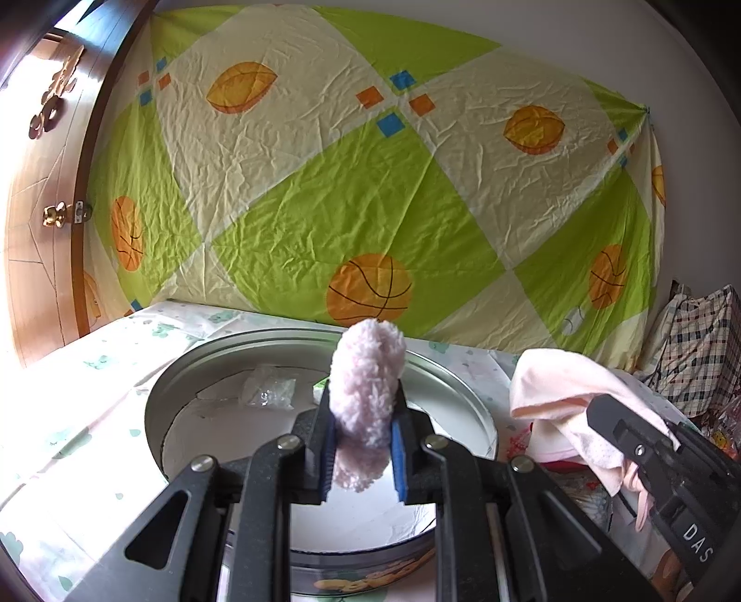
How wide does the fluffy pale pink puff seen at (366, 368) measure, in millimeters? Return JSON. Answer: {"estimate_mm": 22}
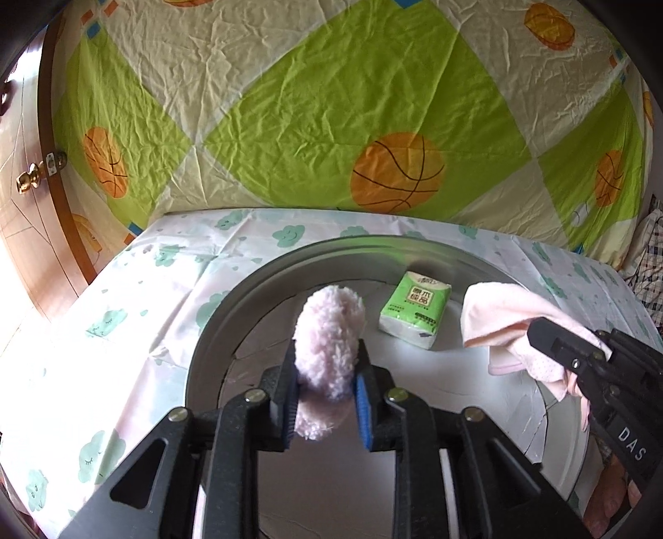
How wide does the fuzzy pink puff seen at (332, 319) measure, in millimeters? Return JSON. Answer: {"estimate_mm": 23}
